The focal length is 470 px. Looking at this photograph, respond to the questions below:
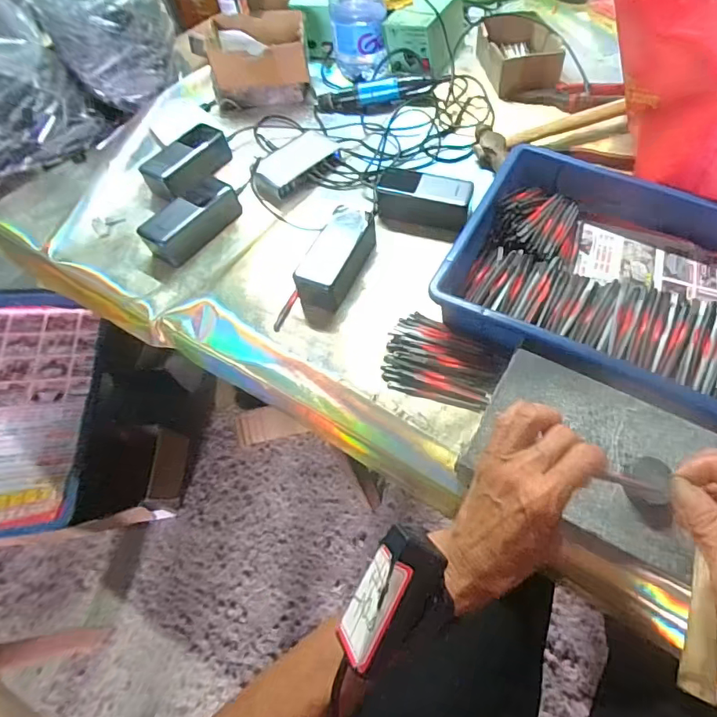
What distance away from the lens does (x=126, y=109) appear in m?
0.796

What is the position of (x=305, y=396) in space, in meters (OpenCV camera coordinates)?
(-0.054, 0.036, 0.552)

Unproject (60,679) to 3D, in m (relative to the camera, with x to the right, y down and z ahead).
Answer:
(-0.469, 0.506, 0.937)

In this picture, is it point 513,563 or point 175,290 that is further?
point 175,290

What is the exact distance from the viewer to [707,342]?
1.443 feet

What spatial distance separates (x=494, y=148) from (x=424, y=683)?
645mm

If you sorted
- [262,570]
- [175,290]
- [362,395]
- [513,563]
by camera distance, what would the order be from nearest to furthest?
[513,563] < [362,395] < [175,290] < [262,570]

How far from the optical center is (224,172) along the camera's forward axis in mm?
717

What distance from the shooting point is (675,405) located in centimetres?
42.8

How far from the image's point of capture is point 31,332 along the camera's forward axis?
992mm

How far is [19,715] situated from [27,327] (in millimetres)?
674

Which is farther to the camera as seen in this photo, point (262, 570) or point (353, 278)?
point (262, 570)

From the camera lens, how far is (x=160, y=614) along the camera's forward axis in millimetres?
966

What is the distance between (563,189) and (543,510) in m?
0.480

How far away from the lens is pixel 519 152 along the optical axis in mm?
569

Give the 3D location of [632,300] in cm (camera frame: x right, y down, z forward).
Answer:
(30.2, -6.4, 47.0)

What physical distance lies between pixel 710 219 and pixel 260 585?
3.132 feet

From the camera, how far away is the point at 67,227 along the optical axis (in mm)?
701

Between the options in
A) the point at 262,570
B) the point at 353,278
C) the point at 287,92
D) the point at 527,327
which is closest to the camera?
the point at 527,327

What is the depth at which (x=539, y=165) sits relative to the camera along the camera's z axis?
575mm

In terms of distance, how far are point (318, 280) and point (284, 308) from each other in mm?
62

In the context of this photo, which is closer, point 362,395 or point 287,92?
point 362,395

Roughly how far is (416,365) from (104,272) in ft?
1.407
